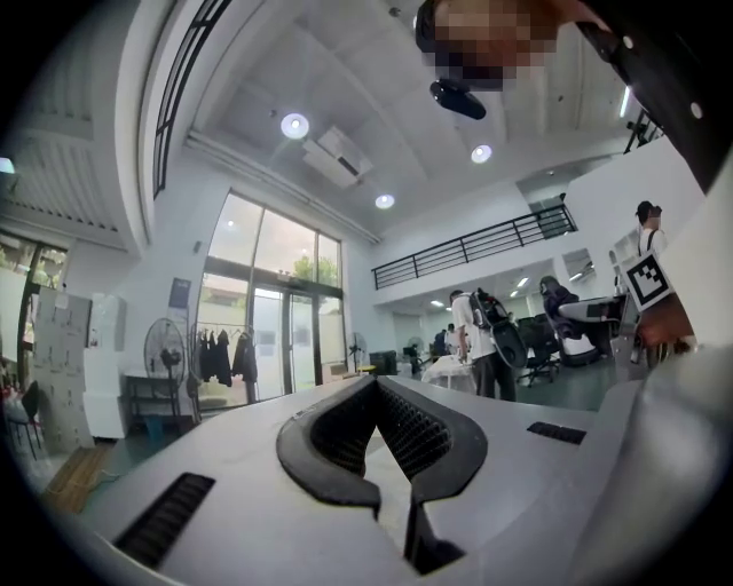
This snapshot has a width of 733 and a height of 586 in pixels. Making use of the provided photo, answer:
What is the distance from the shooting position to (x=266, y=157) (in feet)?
10.340

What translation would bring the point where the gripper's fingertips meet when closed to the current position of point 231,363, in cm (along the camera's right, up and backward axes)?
(-230.7, -110.1, -216.1)

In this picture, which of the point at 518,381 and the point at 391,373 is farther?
the point at 391,373

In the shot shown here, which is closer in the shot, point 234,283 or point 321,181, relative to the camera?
point 234,283

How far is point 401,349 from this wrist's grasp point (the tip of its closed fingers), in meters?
6.757

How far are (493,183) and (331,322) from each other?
611.6 centimetres

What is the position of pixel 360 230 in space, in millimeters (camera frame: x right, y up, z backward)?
(-405, 1996, -5374)

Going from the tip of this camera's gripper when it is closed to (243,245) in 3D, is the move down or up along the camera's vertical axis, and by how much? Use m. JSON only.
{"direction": "up", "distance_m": 1.007}

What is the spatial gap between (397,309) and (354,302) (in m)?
2.277

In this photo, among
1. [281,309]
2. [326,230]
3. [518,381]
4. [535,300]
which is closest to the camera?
[518,381]

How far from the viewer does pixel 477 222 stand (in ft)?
13.762

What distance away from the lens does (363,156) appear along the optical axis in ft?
11.150

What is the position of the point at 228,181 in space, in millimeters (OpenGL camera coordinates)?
(-2991, 2317, -2619)

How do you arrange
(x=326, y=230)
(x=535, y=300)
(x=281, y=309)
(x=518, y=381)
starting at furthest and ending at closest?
(x=535, y=300), (x=326, y=230), (x=281, y=309), (x=518, y=381)

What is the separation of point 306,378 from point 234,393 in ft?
4.949

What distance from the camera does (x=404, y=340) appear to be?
268.08 inches

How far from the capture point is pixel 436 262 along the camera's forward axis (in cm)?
474.0

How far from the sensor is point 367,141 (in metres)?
3.591

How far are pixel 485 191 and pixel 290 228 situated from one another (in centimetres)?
552.3

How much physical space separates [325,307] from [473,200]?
516.9cm

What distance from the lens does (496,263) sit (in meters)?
3.797

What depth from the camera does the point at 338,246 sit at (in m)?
5.287

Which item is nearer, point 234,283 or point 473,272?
point 234,283

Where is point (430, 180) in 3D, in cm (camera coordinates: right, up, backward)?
(186.7, 369.3, -496.8)

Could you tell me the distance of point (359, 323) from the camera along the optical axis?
4.860 m

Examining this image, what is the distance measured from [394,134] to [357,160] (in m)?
1.302

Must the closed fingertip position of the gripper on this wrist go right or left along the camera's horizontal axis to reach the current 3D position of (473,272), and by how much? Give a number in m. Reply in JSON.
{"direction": "right", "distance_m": 2.573}
